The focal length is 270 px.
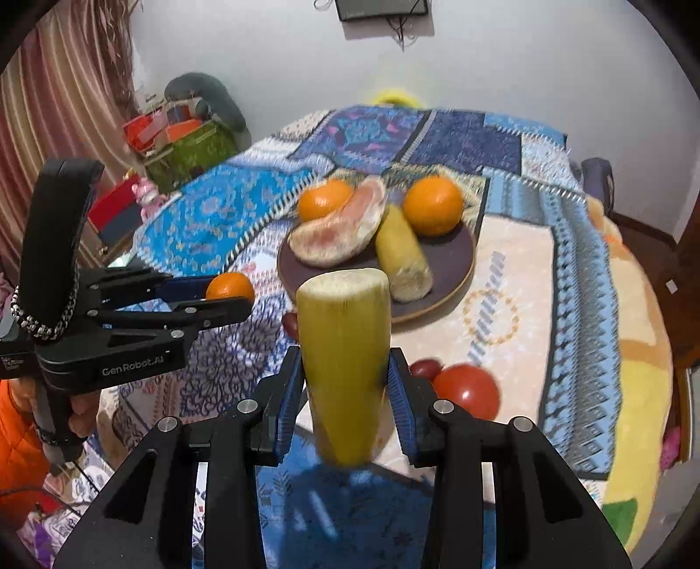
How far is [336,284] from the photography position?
3.86 inches

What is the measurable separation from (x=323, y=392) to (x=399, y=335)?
0.113 metres

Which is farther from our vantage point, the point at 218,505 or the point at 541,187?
the point at 541,187

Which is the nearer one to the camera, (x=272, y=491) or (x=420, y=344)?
(x=272, y=491)

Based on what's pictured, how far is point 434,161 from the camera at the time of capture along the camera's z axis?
389 mm

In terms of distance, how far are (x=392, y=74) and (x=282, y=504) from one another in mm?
1427

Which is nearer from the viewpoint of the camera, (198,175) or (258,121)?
(198,175)

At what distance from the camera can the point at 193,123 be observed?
114.1 centimetres

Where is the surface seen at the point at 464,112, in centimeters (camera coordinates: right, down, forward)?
(27.2, -39.5, 46.3)

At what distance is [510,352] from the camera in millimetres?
180

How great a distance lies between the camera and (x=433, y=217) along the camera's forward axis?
23.8 centimetres

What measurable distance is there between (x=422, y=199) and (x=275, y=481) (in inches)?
10.32

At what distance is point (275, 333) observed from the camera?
0.227 m

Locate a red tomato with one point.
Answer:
[468, 389]

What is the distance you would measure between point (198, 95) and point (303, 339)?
1.688 metres

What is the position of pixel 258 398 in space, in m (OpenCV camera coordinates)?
(-0.028, 0.036, 0.083)

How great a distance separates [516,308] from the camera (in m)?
0.201

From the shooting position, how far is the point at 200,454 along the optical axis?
6.2cm
